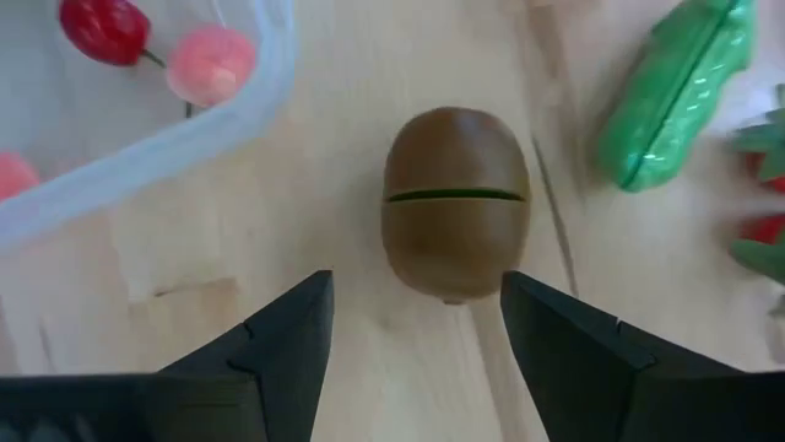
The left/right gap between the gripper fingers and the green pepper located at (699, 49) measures 10 cm to the right.
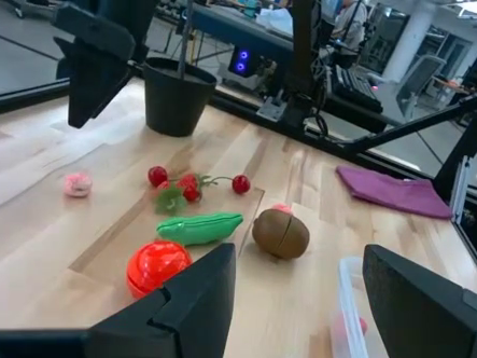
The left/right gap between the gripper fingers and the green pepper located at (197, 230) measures 9 cm to the left.
